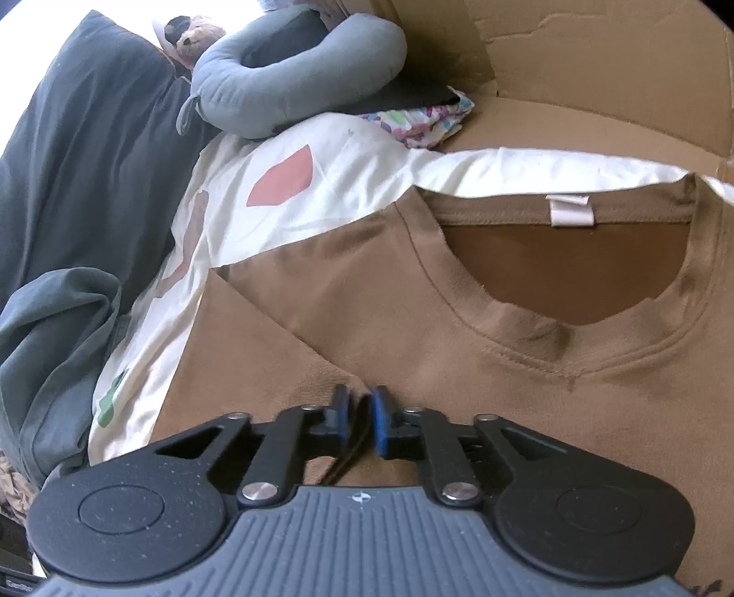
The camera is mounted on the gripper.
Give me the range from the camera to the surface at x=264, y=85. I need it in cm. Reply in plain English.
The surface at x=264, y=85 sits 30 centimeters from the camera.

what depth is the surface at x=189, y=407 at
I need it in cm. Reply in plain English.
The camera sees the surface at x=189, y=407 at a depth of 22 centimeters.

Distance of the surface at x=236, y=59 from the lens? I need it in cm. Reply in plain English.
Along the camera's viewing axis, the surface at x=236, y=59 is 34 centimeters out.

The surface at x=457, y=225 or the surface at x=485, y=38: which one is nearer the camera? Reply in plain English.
Between the surface at x=457, y=225 and the surface at x=485, y=38, the one more in the foreground is the surface at x=457, y=225.

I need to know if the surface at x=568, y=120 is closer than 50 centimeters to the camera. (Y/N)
Y

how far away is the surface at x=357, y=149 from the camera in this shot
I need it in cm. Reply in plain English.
From the look of it, the surface at x=357, y=149 is 29 centimeters from the camera.

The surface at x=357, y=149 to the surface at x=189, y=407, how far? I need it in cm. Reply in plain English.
The actual distance between the surface at x=357, y=149 and the surface at x=189, y=407 is close to 26 centimeters.

